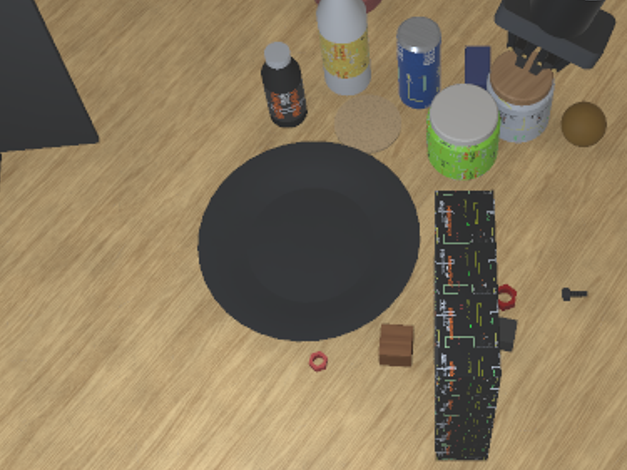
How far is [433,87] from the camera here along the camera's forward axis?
4.736 ft

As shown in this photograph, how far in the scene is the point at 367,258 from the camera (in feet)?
4.569

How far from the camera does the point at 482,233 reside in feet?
3.589

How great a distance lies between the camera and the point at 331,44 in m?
1.403

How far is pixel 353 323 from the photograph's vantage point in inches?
52.78

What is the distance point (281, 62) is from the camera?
1.372 m

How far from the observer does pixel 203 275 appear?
4.531 ft

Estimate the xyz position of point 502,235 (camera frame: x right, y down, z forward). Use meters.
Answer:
(0.226, 0.001, 1.395)

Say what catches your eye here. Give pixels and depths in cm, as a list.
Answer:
- bottle [343, 30]: 137.5 cm
- coaster [368, 122]: 147.5 cm
- jar [520, 97]: 136.0 cm
- plate [308, 241]: 140.9 cm

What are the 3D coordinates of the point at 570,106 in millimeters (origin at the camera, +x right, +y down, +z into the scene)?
(316, -158, 1414)

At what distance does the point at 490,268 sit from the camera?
42.42 inches
